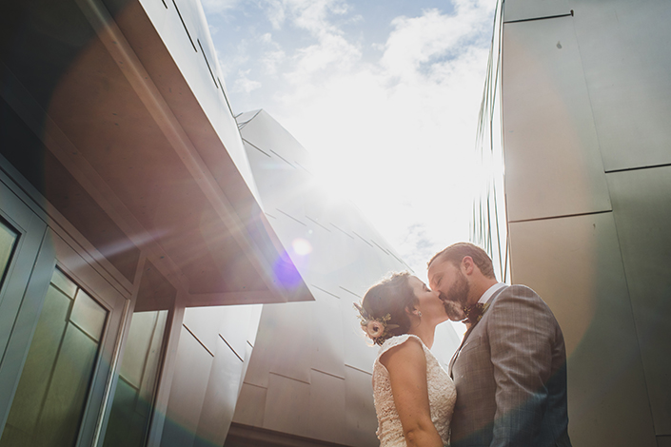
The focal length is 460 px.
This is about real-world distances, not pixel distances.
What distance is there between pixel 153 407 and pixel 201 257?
1.37 metres

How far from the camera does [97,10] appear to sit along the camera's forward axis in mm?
1946

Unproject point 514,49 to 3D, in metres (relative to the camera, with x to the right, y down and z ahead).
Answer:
(1.83, -1.78, 4.69)

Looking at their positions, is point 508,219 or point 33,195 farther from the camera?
point 508,219

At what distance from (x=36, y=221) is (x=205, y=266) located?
150 cm

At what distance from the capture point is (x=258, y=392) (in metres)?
7.20

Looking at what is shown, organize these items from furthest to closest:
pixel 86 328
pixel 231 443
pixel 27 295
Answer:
1. pixel 231 443
2. pixel 86 328
3. pixel 27 295

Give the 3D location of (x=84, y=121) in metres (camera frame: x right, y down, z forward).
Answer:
(-1.44, -0.59, 2.62)

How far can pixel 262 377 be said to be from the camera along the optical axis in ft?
24.2

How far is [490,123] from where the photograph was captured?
561 cm

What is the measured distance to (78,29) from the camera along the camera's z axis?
207cm

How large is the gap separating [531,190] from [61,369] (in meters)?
3.96

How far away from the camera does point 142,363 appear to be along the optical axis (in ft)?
12.8

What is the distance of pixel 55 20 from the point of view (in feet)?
6.81

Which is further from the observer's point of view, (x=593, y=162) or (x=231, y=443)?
(x=231, y=443)

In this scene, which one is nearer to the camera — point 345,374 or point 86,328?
point 86,328

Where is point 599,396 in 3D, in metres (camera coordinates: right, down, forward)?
(1.98, 1.30, 3.44)

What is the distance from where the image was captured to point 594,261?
3.75 m

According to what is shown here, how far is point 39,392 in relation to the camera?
2.77m

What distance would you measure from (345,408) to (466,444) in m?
6.29

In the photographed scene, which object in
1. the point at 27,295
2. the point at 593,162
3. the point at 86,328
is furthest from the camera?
the point at 593,162

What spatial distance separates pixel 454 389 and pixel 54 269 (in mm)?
2550

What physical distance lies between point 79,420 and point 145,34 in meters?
2.62
